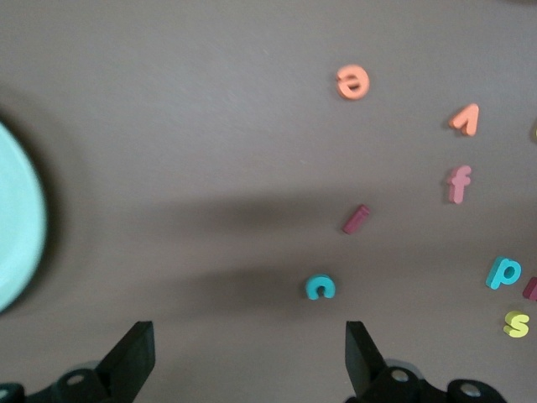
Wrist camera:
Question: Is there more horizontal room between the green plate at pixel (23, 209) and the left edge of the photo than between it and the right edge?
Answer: No

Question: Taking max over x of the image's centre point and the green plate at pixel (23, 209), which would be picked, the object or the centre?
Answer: The centre

